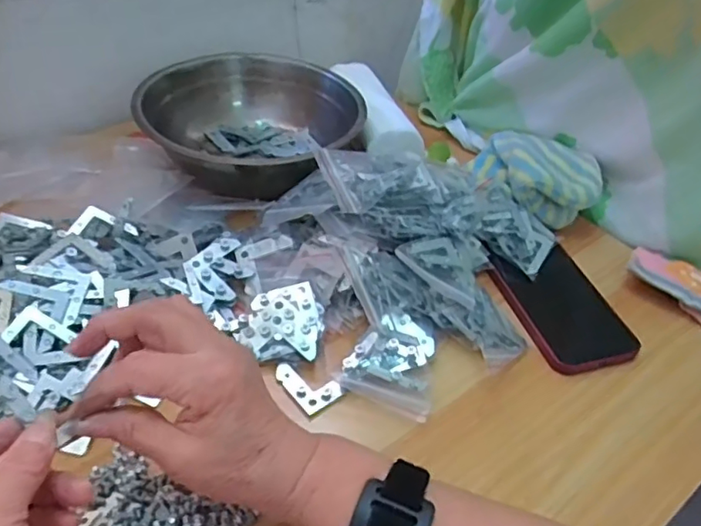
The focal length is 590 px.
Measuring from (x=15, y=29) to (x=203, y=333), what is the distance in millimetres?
435

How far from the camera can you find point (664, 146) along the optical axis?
0.528m

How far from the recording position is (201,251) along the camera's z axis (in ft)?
1.543

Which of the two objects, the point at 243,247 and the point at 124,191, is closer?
the point at 243,247

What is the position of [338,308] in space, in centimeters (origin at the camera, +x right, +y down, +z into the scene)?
(-0.9, 3.5, 44.9)

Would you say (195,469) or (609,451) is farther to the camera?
(609,451)

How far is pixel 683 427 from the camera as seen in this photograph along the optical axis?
16.53 inches

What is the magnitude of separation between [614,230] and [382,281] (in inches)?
11.10

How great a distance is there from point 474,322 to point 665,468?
16.0cm

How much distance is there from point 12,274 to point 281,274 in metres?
0.188

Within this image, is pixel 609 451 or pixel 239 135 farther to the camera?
pixel 239 135

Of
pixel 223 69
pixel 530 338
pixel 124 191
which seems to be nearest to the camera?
pixel 530 338

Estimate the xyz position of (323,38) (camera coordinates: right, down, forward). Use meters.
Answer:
(-0.035, -0.294, 0.768)

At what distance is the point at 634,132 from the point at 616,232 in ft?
0.318

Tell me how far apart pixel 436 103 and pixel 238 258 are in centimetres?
35.1

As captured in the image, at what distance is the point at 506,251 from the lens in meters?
0.507

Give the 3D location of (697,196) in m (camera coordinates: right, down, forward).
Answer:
(0.304, -0.058, 0.504)

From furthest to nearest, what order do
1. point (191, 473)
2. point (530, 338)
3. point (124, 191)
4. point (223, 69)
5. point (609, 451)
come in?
point (223, 69)
point (124, 191)
point (530, 338)
point (609, 451)
point (191, 473)

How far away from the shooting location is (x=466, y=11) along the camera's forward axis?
644 millimetres

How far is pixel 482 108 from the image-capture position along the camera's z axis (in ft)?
2.140

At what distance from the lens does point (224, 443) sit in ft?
0.917

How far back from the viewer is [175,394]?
0.905 feet

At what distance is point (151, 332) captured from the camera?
0.962 ft
